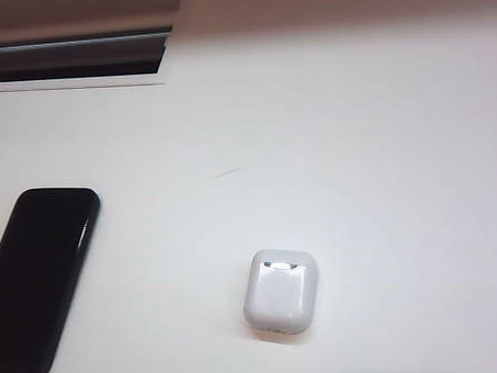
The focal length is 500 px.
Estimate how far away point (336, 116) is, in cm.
40.1
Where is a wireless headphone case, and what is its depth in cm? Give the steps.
Position in the image: (280, 291)
Endpoints: (275, 331), (288, 251)
Span in the image = √((288 - 275)² + (331 - 251)²) = 81 px
Real span ≈ 5.5 cm
Distance = focal length · real span / span in the image = 500 · 5.5 / 81 = 34.0 cm
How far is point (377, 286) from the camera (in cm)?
32.6
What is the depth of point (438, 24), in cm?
41.5
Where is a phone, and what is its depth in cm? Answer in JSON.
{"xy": [31, 282], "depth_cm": 39.9}
